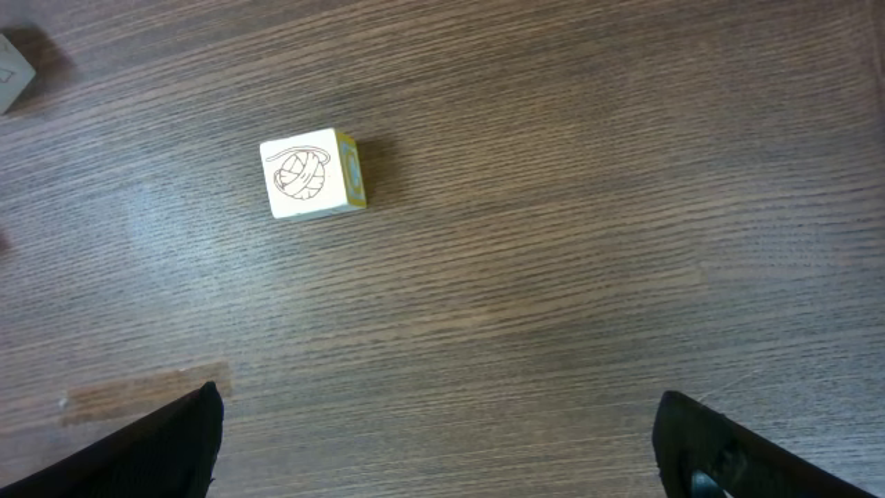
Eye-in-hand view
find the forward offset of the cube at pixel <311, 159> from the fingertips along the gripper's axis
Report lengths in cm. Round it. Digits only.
9
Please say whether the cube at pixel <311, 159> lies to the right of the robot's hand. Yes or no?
no
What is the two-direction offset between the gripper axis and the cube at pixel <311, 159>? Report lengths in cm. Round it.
left by 5 and up by 3
